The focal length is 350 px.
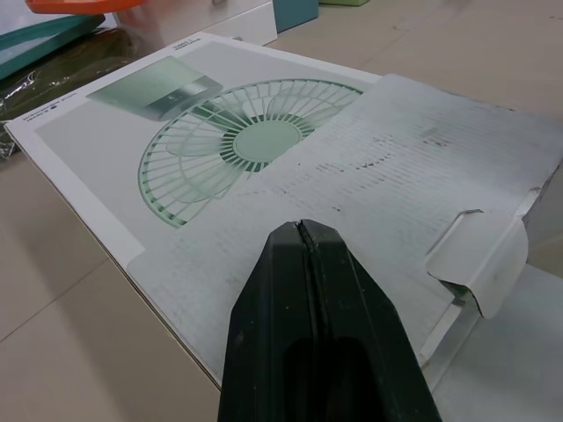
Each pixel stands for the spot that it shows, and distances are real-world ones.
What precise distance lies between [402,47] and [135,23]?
29.0 cm

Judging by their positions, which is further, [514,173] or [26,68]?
[26,68]

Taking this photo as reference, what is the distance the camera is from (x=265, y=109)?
0.558 feet

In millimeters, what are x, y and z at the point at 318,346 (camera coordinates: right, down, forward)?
(6, 23, 60)

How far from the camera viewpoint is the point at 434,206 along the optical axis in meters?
0.110

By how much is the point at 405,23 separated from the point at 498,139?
393mm

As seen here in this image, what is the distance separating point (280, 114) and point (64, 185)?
0.331 ft

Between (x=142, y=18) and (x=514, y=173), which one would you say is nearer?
(x=514, y=173)

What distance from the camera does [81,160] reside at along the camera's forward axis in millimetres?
162

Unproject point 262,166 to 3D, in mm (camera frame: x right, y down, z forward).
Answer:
(-8, -19, 144)

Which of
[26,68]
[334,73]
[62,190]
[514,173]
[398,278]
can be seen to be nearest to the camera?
[398,278]

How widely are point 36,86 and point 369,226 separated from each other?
35.5cm

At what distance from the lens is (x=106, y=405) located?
0.148m

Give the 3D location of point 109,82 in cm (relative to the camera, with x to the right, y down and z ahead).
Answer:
(-10.9, -8.2, 22.0)

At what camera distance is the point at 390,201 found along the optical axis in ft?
0.375

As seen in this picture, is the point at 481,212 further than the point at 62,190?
No

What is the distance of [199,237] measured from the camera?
11.3 centimetres

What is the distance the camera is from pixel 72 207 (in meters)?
0.140

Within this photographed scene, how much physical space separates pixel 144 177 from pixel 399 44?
36.3cm

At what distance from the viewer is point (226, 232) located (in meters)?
0.113

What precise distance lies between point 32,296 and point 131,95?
0.419 feet

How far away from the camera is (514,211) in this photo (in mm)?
105

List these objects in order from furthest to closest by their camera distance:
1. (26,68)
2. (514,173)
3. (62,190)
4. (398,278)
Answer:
(26,68) > (62,190) > (514,173) > (398,278)
